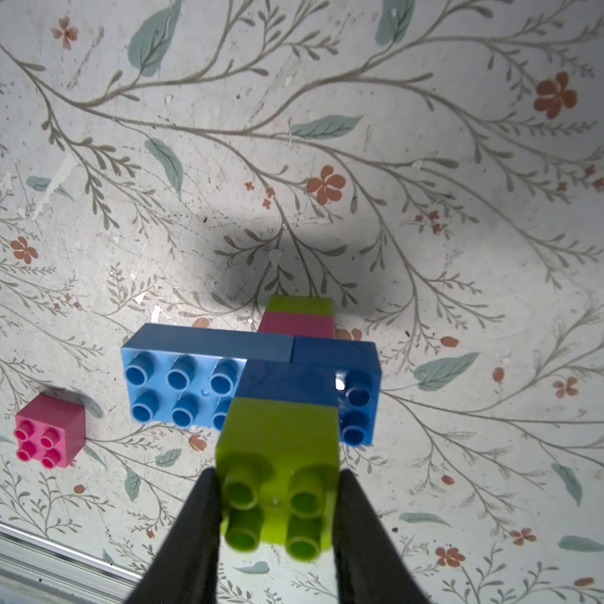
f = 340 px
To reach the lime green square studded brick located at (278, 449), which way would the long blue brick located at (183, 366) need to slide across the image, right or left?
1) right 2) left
1
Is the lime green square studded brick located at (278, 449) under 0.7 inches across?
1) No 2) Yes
1
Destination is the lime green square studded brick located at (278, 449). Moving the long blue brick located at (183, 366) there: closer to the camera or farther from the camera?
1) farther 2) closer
2
